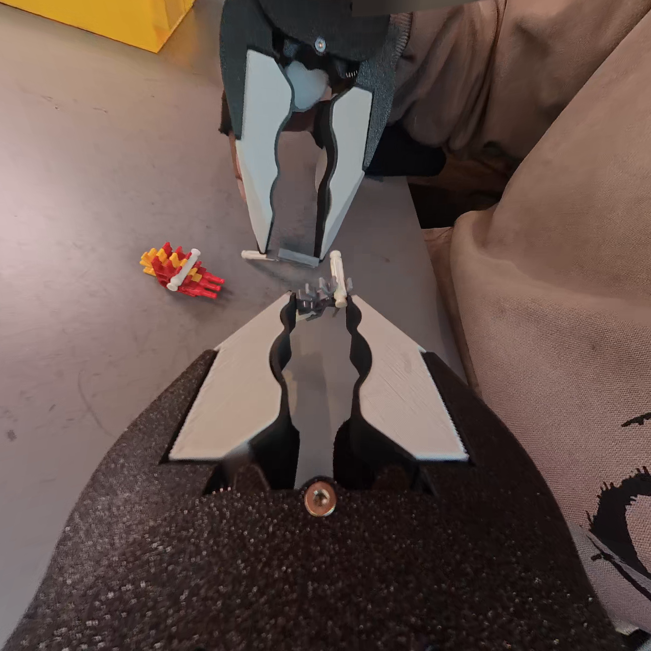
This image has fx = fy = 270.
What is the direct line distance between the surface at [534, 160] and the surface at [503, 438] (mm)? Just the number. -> 261
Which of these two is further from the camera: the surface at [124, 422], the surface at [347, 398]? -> surface at [347, 398]
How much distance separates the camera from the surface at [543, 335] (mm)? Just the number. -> 164
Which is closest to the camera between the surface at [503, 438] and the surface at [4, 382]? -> surface at [503, 438]
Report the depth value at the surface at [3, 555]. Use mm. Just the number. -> 107
